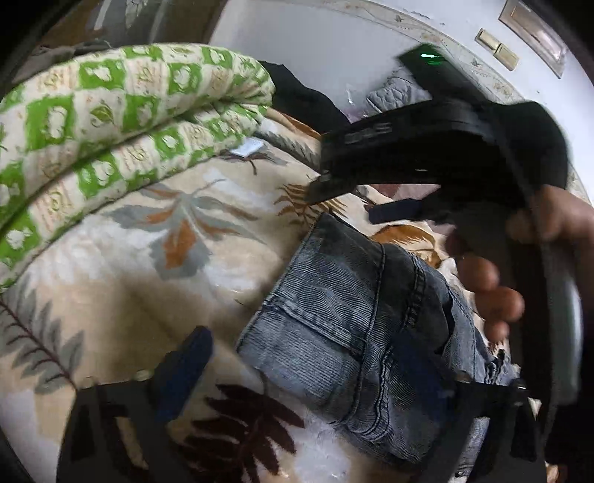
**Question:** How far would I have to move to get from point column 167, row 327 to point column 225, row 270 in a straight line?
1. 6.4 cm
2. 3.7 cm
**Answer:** 1

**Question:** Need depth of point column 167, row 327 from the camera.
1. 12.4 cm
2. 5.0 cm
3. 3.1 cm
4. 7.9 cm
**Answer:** 1

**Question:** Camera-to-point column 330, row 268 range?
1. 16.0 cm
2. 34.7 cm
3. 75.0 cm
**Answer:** 1

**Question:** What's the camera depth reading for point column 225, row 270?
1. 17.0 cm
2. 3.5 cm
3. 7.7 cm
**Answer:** 1

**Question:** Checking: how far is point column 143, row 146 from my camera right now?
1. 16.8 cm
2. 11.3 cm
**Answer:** 1

